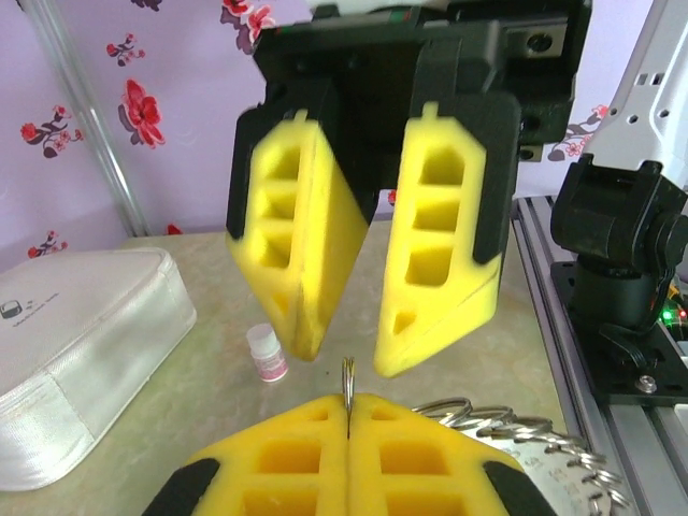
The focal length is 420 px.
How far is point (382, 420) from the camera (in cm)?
7.7
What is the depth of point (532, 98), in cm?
12.4
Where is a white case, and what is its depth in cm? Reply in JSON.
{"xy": [91, 321], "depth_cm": 38.5}
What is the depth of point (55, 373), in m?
0.336
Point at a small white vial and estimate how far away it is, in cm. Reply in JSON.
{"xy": [266, 349], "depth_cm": 38.8}
